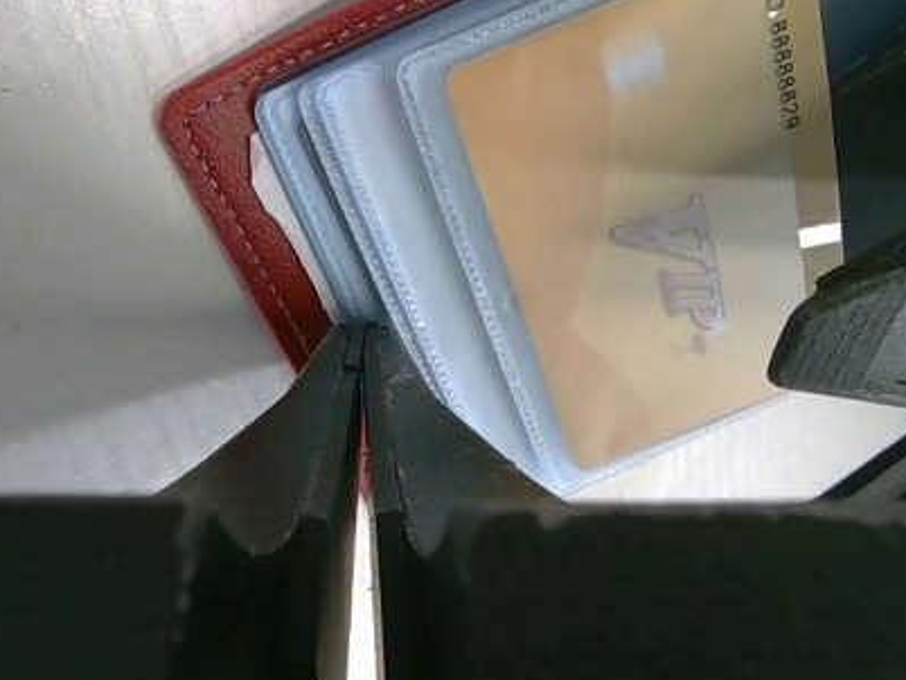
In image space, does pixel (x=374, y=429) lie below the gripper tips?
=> yes
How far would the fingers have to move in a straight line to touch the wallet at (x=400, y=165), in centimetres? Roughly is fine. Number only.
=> 4
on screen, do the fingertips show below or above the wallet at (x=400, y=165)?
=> below
